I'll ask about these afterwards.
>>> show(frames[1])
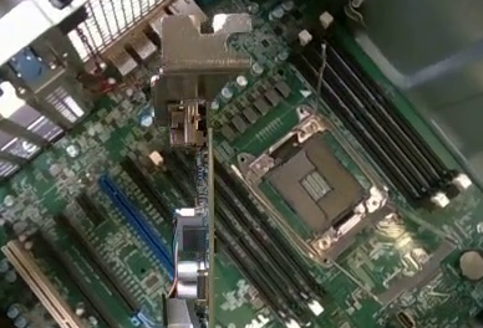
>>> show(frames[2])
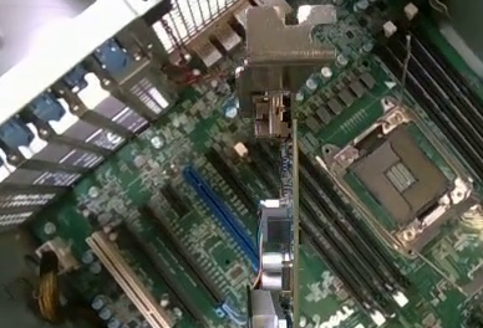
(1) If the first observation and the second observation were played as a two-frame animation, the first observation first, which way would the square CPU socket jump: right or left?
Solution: right
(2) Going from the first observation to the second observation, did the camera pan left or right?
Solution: left
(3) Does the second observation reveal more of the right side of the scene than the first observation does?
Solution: no
